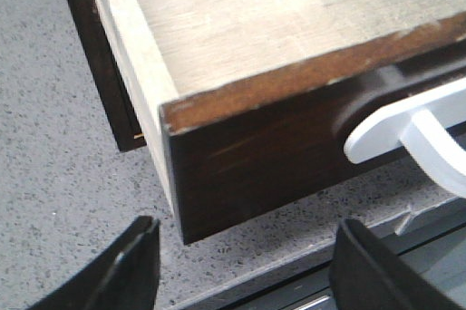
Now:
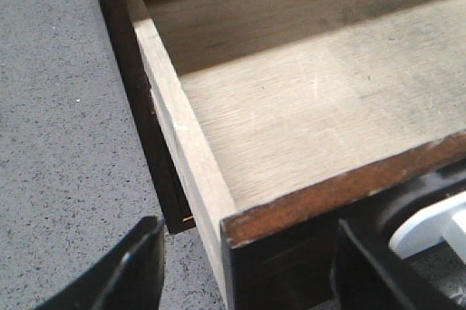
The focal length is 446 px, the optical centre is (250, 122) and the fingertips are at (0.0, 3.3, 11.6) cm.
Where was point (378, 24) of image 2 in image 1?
out of view
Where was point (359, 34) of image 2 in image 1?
out of view
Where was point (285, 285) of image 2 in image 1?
[233, 187]
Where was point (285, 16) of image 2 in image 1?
out of view
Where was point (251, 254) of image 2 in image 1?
[194, 146]
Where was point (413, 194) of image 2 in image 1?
[374, 93]
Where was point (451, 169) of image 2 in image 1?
[415, 66]
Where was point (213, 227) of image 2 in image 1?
[154, 121]
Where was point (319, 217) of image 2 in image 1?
[272, 107]
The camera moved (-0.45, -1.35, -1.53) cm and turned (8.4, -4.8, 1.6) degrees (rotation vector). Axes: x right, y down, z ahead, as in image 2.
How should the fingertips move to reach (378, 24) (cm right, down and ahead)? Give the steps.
Match in image 1: out of view, so can't triangulate
Depth by eye ~ 28.8 cm
Right of the camera = (x - centre x) * depth / focal length = (378 - 250) * 28.8 / 446 = 8.3 cm
Down from the camera = (y - centre y) * depth / focal length = (24 - 122) * 28.8 / 446 = -6.3 cm
Offset = (right, down, depth) - fingertips = (8.3, -6.3, 28.8) - (0.0, 3.3, 11.6) = (8.3, -9.6, 17.2) cm
Between the fingers? no
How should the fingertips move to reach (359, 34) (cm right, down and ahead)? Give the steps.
Match in image 1: out of view, so can't triangulate
Depth by eye ~ 28.0 cm
Right of the camera = (x - centre x) * depth / focal length = (359 - 250) * 28.0 / 446 = 6.8 cm
Down from the camera = (y - centre y) * depth / focal length = (34 - 122) * 28.0 / 446 = -5.5 cm
Offset = (right, down, depth) - fingertips = (6.8, -5.5, 28.0) - (0.0, 3.3, 11.6) = (6.8, -8.8, 16.4) cm
Between the fingers? no
